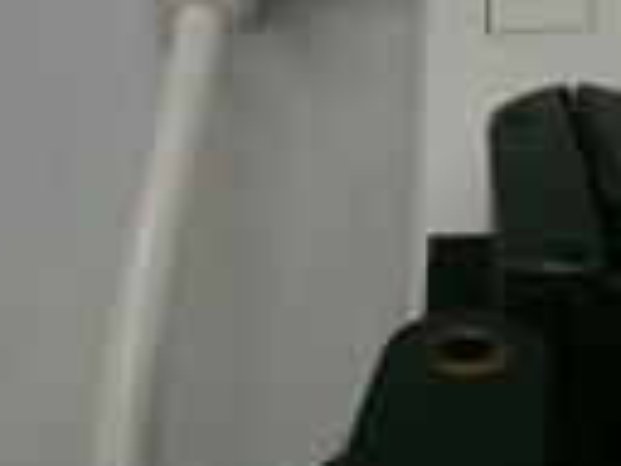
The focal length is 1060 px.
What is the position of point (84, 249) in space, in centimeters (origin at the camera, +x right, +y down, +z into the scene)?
(-3.1, 0.2, 15.9)

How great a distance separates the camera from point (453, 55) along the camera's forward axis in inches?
5.16

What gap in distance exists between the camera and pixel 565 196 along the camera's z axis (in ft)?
0.267

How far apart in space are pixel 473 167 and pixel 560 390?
0.034 m

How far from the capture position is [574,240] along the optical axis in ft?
0.245

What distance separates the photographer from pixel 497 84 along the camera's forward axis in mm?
127

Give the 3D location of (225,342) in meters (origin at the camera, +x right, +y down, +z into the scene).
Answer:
(-0.010, 0.014, 0.145)

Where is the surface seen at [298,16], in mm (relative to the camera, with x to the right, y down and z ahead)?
(-2, -36, 176)

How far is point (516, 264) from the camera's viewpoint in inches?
2.92

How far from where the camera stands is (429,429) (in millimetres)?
63

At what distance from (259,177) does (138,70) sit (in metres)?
0.033

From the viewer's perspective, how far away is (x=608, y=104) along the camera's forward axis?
9.4cm

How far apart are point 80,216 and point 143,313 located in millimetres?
47

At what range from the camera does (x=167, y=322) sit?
121mm

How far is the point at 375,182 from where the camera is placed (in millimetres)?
153
